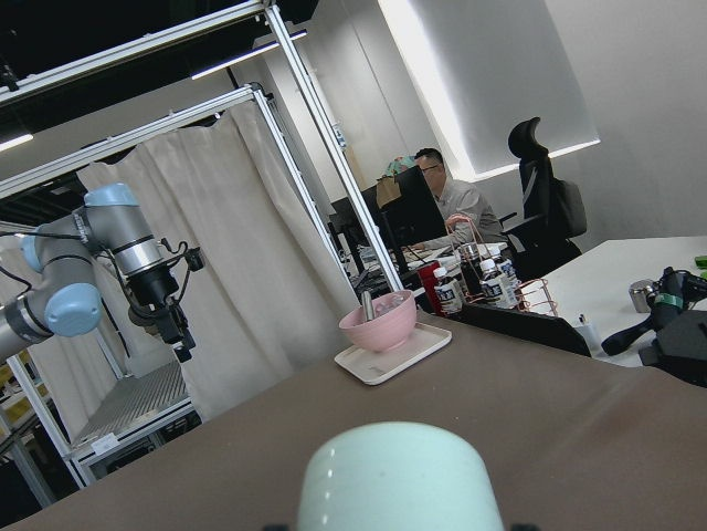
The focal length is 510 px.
Prompt: Would you say the surface at (418, 366) sits under 2 metres away from the camera?
[a] No [b] Yes
Response: b

Prompt: Distance of the surface at (75, 436) from the lens?
[a] 2.02 metres [b] 3.59 metres
Response: a

Prompt: Looking at this photo, what's the depth of the surface at (152, 166)?
[a] 1.86 metres [b] 3.85 metres
Response: a

Prompt: I want to know how far the surface at (223, 456) is from the camera.
[a] 0.59 metres [b] 1.87 metres [c] 1.05 metres [d] 0.33 metres
Response: c

Prompt: At what distance from the camera does the surface at (69, 216) appear?
[a] 0.52 metres [b] 0.92 metres [c] 1.62 metres [d] 0.29 metres
Response: b

Prompt: distance camera the surface at (274, 202)
[a] 3.09 metres [b] 1.94 metres
Response: b

Prompt: How much is the distance from the surface at (152, 166) to the surface at (69, 216)?
[a] 0.67 metres [b] 1.00 metres
Response: b

